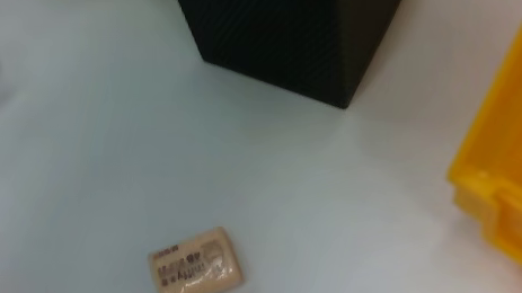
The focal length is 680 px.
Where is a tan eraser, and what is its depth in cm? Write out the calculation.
Location: (196, 268)
Opposite edges: (156, 285), (235, 254)
Apparent size = √((235 − 156)² + (285 − 254)²) = 85 px
Physical size ≈ 3.2 cm
Distance = focal length × physical size ÷ apparent size = 680 × 3.2 ÷ 85 = 25.6 cm
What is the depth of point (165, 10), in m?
0.329
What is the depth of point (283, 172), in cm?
27.9
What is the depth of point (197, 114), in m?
0.300
